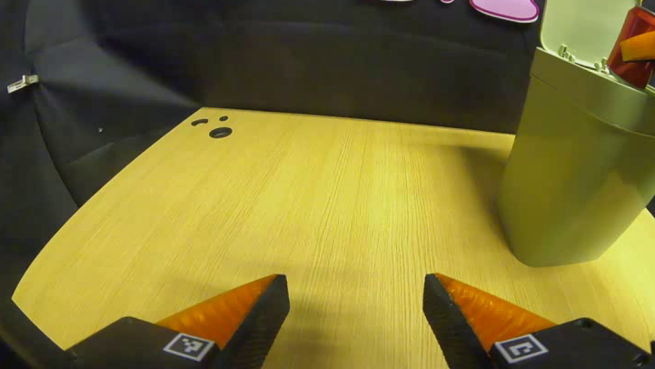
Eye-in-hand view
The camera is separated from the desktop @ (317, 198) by 18 inches.
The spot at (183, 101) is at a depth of 26 inches.
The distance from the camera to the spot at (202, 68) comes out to 23 inches.
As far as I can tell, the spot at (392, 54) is 20 inches from the camera.
